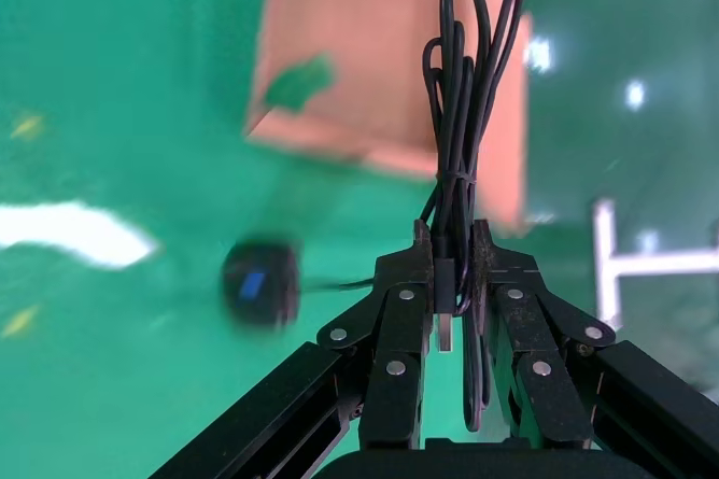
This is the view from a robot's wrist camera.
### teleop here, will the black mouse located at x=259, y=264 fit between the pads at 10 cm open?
Yep.

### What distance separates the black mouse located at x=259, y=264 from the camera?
About 37.6 cm.

